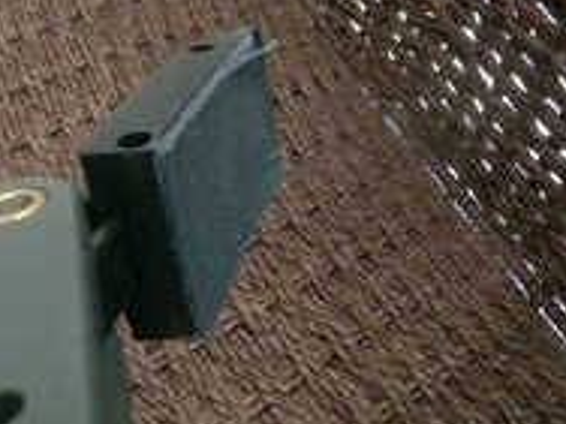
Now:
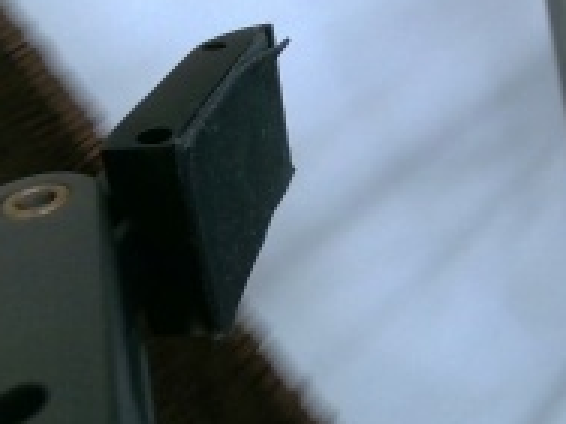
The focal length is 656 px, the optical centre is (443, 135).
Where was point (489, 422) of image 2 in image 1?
out of view
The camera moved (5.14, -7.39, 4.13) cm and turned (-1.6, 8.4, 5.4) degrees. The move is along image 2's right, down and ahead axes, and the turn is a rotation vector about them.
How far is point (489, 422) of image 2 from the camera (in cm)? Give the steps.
Match in image 1: out of view, so can't triangulate
Depth by eye ≈ 24.5 cm
